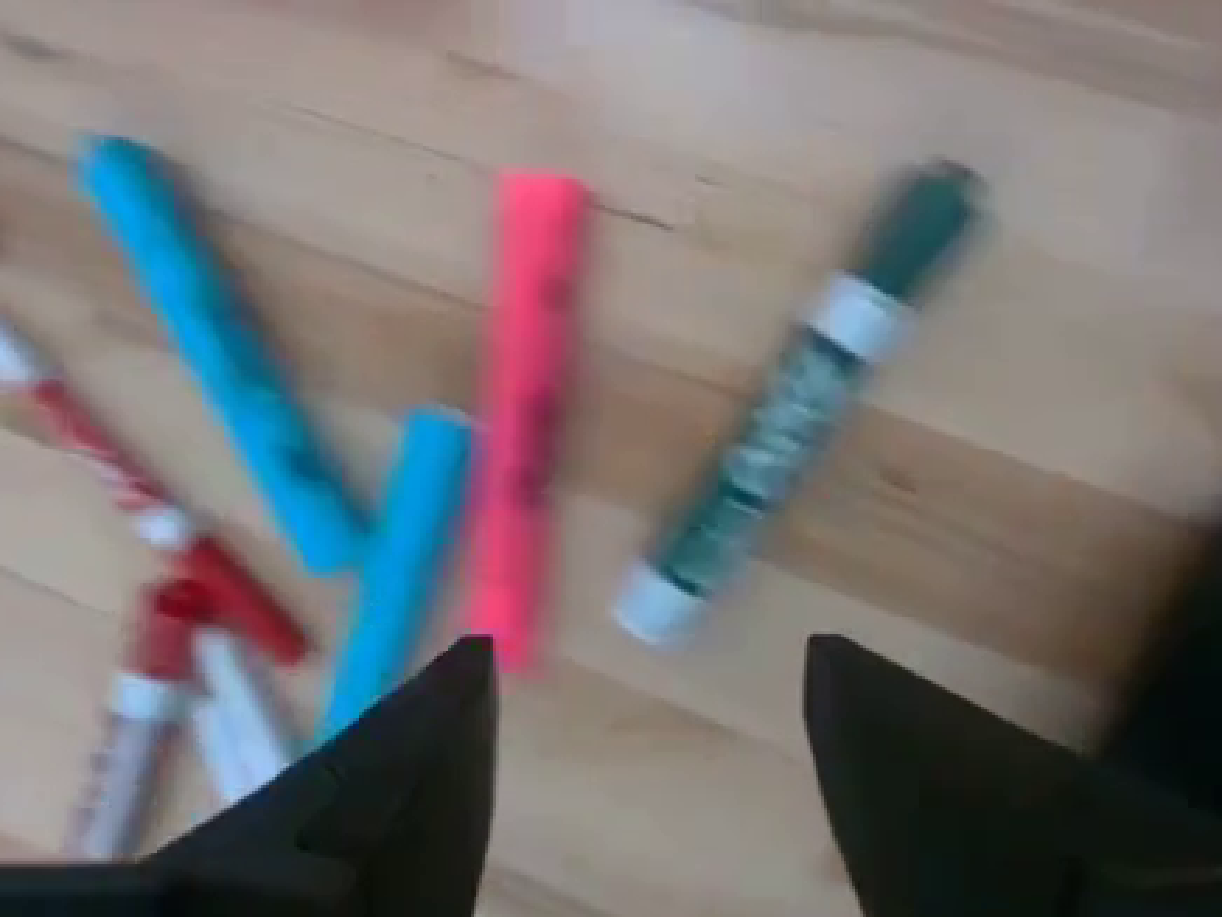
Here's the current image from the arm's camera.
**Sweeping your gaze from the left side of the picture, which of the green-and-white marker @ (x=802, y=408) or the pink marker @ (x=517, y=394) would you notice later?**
The green-and-white marker.

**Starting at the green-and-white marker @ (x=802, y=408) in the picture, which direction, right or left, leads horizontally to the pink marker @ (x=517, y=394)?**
Left.

